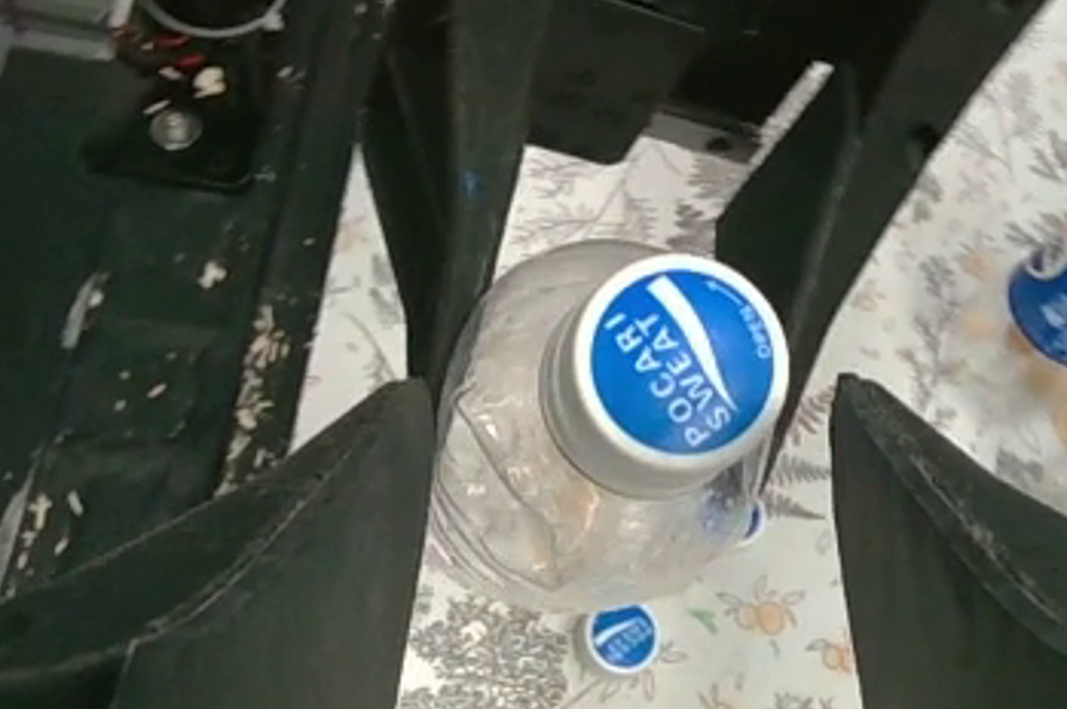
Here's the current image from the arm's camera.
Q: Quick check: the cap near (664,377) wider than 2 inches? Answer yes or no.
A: no
